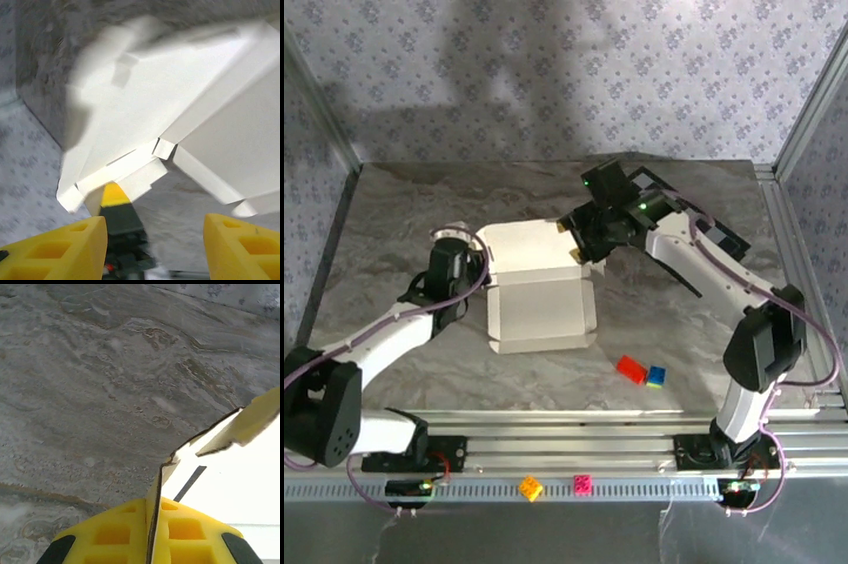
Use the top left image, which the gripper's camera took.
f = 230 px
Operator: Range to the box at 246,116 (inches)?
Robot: 10.4 in
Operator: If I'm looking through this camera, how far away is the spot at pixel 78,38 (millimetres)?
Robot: 395 mm
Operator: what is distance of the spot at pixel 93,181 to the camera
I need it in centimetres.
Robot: 28.4 cm
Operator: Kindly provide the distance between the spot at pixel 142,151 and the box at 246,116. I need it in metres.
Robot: 0.141 m
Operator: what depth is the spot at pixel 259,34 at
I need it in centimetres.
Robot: 21.2 cm
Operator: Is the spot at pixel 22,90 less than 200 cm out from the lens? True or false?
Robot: True
